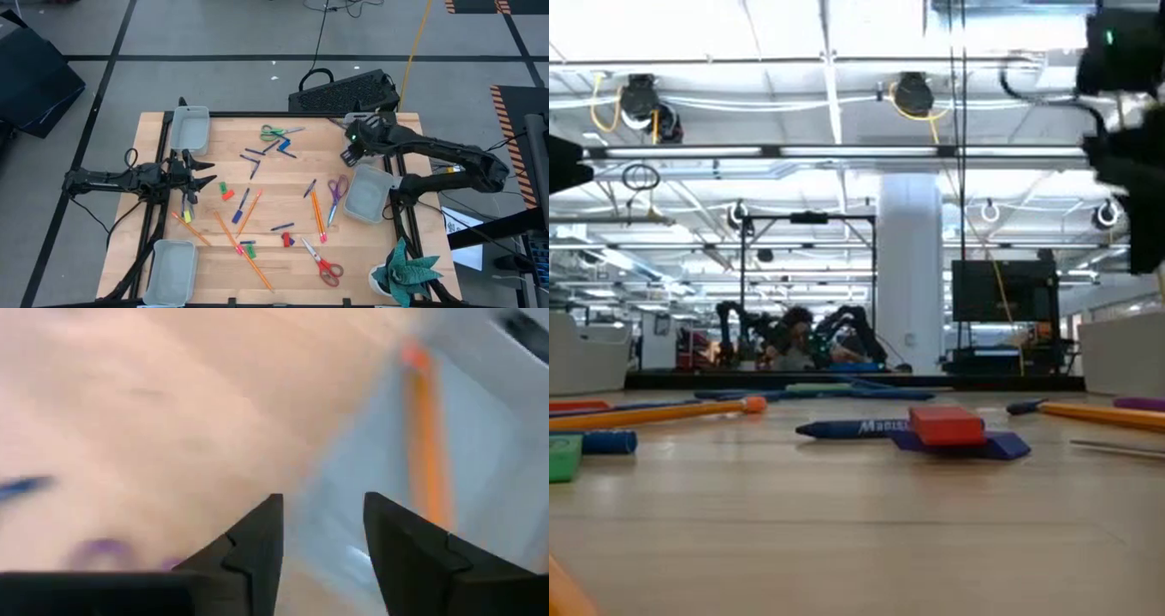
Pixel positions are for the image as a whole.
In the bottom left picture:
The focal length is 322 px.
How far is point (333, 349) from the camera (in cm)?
24.7
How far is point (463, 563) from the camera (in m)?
0.061
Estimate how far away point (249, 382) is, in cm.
23.5
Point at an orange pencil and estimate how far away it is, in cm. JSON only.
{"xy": [425, 440], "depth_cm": 24.6}
